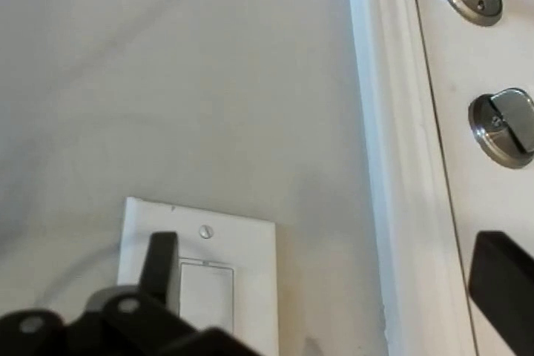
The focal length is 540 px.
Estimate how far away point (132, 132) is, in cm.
28.0
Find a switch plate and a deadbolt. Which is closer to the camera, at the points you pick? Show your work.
Switch plate: at (225, 241), depth ≈ 26.9 cm
Deadbolt: at (506, 122), depth ≈ 40.1 cm
Comparison: 26.9 < 40.1
Answer: switch plate
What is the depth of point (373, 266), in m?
0.305
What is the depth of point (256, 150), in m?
0.306
